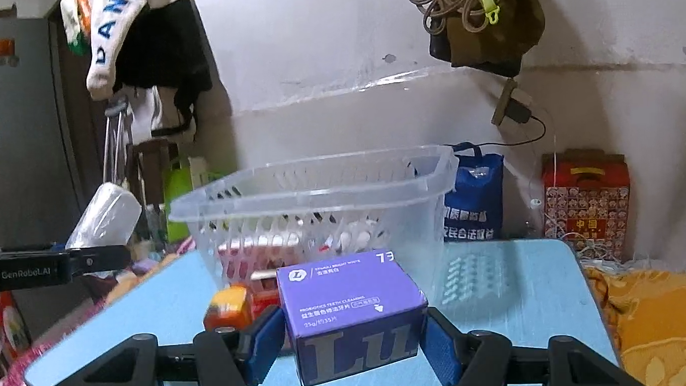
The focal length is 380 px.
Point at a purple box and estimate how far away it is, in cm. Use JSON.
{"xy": [355, 312], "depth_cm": 11.7}
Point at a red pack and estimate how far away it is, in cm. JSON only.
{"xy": [587, 194], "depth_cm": 87.4}
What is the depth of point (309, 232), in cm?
31.2
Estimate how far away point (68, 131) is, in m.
1.93
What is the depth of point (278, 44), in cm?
112.7
